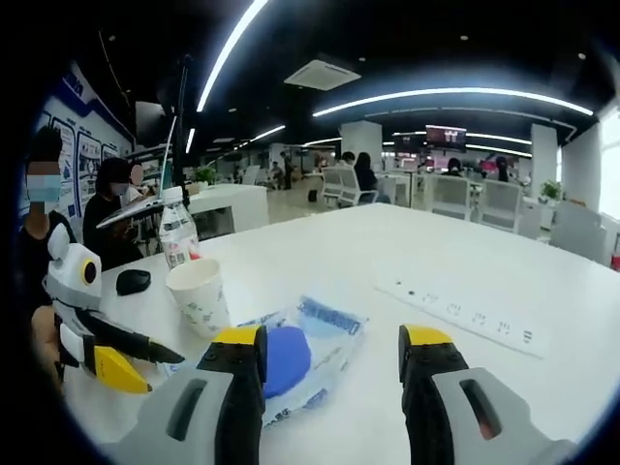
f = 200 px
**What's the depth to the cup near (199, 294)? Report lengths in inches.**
6.9 in

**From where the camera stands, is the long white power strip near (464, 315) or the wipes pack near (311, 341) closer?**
The wipes pack

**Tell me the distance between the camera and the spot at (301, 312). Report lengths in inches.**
9.5 in

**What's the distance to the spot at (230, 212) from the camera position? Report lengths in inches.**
66.7 in

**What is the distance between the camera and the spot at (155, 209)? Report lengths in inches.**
16.3 in

